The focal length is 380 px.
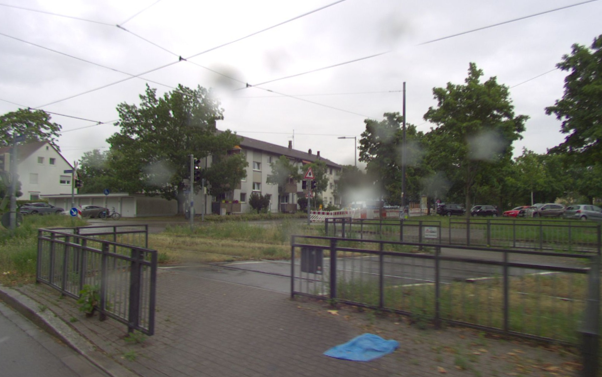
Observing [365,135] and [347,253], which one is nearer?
[347,253]

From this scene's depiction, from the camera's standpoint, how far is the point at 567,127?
1940cm

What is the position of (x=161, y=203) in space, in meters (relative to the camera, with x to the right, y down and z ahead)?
(-16.00, 1.64, 43.60)

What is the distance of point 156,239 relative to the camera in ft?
52.0

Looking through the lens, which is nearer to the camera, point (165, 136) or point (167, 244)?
point (167, 244)

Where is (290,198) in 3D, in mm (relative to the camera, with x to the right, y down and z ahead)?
(-1587, 1531, 60763)

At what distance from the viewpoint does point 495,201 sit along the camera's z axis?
2867 inches

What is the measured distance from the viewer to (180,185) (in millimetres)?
39985

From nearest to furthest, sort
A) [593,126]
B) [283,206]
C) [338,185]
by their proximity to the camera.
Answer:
[593,126]
[283,206]
[338,185]

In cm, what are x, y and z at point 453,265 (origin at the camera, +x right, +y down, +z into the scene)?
(449, 219, 1139)

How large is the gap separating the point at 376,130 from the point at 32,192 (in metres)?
52.5

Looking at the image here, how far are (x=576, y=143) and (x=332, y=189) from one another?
2181 inches

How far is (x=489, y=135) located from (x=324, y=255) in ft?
49.8

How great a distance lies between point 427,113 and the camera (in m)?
25.6

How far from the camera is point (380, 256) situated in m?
10.8

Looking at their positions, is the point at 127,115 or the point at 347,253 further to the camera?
the point at 127,115

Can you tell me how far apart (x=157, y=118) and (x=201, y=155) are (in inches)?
400

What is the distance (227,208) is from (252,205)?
444 centimetres

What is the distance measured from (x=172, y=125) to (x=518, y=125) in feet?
102

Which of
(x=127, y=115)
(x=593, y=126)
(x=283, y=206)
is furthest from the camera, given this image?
(x=283, y=206)

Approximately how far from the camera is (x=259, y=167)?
54.1 metres

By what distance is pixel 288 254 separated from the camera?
10173 mm

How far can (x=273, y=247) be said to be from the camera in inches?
502
